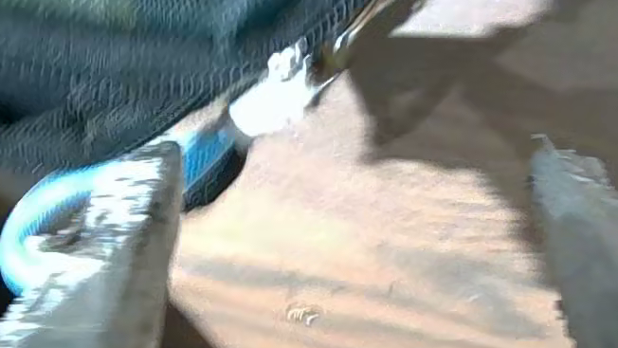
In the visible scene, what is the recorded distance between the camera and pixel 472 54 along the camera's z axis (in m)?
0.262

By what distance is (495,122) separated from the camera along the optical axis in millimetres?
272

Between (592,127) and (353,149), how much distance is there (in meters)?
0.105

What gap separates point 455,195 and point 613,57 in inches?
3.51

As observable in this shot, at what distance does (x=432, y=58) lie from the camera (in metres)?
0.265

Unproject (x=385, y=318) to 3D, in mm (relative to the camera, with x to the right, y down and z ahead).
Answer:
(42, 79, 333)

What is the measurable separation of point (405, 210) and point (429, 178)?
0.021 meters

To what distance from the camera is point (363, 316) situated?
0.335 metres

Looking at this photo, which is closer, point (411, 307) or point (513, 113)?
point (513, 113)

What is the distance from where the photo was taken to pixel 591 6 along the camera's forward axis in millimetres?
246

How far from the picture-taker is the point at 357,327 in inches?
13.38

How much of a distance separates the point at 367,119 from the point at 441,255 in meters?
0.081

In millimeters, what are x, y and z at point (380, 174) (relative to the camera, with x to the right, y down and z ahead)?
(34, 0, 294)

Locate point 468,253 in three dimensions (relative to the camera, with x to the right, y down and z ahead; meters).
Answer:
(0.080, 0.040, 0.303)

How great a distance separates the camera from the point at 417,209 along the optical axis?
29.8 cm

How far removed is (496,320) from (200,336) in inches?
6.82

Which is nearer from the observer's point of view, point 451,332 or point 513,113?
point 513,113

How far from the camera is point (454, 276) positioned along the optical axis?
1.020 feet

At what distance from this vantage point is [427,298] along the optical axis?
321mm

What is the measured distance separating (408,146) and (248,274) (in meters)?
0.119
